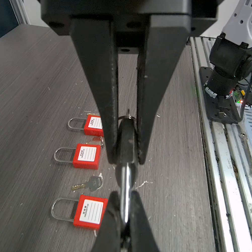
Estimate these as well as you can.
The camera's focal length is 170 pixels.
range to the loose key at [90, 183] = 29.7 cm
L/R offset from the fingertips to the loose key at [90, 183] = Left: 5.4 cm
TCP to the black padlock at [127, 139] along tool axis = 1.5 cm
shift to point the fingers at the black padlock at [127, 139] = Right: 0.3 cm and up: 3.0 cm
